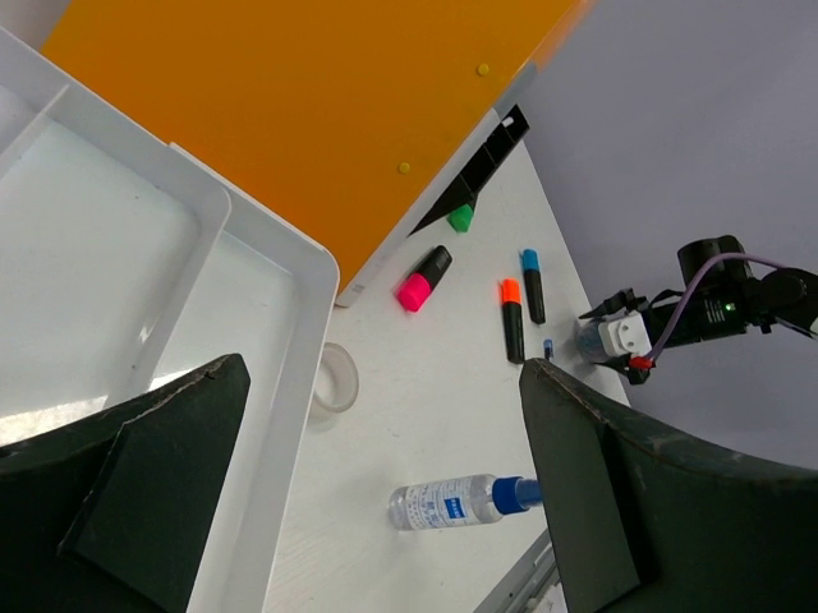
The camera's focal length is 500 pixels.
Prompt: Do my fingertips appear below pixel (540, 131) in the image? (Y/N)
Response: Y.

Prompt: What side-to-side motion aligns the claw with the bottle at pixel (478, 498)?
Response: Right 5.7 cm.

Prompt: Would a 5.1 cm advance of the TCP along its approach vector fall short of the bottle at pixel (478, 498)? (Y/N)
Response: N.

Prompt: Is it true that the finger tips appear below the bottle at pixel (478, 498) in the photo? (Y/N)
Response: N.

